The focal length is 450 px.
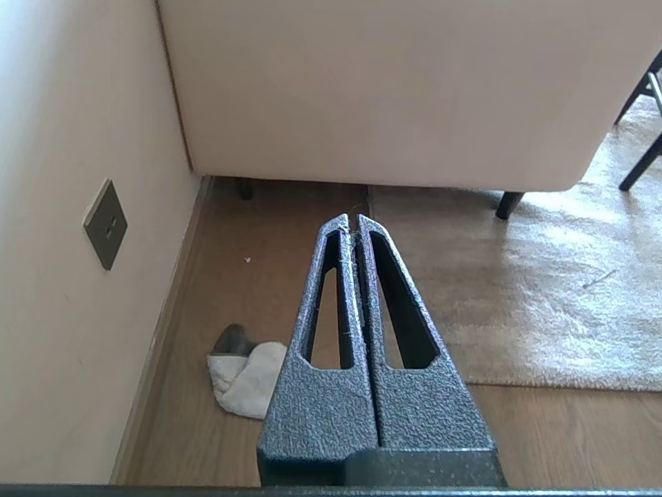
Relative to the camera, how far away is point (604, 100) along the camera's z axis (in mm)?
833

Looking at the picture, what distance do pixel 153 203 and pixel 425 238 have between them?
61.5 cm

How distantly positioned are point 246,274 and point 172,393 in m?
0.29

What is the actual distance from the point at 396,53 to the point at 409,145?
190 millimetres

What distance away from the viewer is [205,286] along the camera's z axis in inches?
36.56

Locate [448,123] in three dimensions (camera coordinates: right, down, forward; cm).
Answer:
(22.0, -23.5, 86.1)

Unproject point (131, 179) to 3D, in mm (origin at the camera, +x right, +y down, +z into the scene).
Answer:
(-284, -97, 628)

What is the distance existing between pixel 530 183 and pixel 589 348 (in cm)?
35.2

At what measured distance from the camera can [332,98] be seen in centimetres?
81.8

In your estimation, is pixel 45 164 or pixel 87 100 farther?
pixel 87 100

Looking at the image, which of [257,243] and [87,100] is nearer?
[87,100]

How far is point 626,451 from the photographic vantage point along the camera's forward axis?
2.544 ft

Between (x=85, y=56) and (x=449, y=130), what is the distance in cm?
62.8

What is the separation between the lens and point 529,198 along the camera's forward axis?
3.903 ft

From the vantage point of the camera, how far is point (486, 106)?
836 millimetres

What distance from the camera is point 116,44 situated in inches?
22.07

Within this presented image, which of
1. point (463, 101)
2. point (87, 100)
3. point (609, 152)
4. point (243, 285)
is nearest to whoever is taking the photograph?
point (87, 100)

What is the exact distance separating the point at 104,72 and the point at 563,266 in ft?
3.22

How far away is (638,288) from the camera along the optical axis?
1.01m

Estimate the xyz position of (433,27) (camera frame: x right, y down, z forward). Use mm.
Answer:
(163, -353, 731)

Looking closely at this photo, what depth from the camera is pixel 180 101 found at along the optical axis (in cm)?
81.8

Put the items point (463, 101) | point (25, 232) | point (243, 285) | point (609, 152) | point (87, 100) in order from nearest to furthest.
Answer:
point (25, 232)
point (87, 100)
point (463, 101)
point (243, 285)
point (609, 152)
